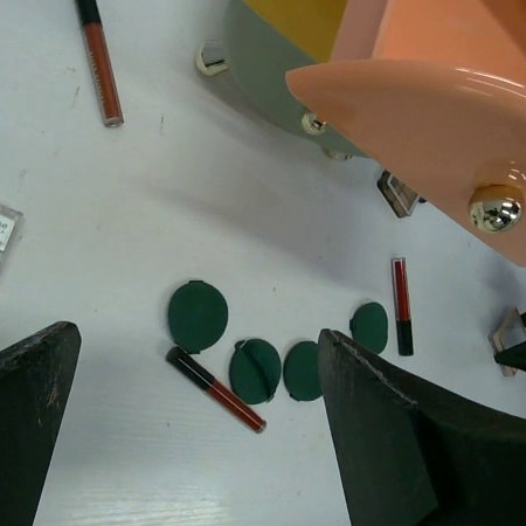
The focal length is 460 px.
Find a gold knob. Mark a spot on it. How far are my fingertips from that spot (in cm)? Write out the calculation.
Where the fingertips would meet: at (195, 336), depth ≈ 14.9 cm
Gold knob: at (496, 205), depth ≈ 20.2 cm
Forward = object depth - fingertip depth = 20.2 - 14.9 = 5.3 cm
Right of the fingertips ≈ 13.1 cm
Down from the fingertips ≈ -5.2 cm
Straight-line distance = sqrt(forward^2 + right^2 + down^2) = sqrt(5.3^2 + 13.1^2 + (-5.2)^2) = 15.1 cm
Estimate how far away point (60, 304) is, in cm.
29.2
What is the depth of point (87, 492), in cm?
29.6
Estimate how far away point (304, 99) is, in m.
0.18
